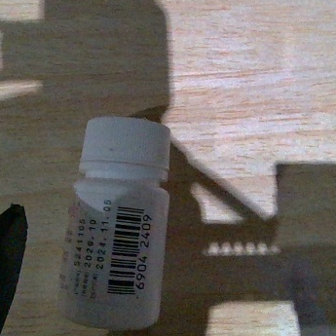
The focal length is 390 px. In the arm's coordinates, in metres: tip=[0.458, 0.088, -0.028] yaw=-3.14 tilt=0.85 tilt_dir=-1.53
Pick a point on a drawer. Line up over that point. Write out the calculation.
Drawer: pixel (307, 69)
Spot straight below the gripper: (177, 228)
Error right in the image ~ 0.045 m
Error up in the image ~ 0.054 m
Image right, in the arm's axes = (cos(yaw), sin(yaw)) = (cos(-3.14), sin(-3.14)) = (-1.000, -0.002)
Image up, in the arm's axes = (-sin(yaw), cos(yaw)) = (0.002, -1.000)
Move = error right * image right + error up * image up = 0.045 * (-1.000, -0.002) + 0.054 * (0.002, -1.000) = (-0.045, -0.054) m
New position = tip + move = (0.458, 0.088) + (-0.045, -0.054) = (0.413, 0.034) m
Distance to move = sqrt((-0.045)**2 + (-0.054)**2) = 0.070 m
Already lined up (within 0.02 m)? 0.070 >= 0.02, so no
